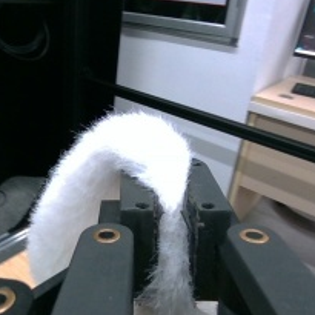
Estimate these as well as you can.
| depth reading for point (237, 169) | 1.49 metres |
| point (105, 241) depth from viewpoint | 0.07 metres |
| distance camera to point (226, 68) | 1.33 metres |
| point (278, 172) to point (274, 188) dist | 0.07 metres |
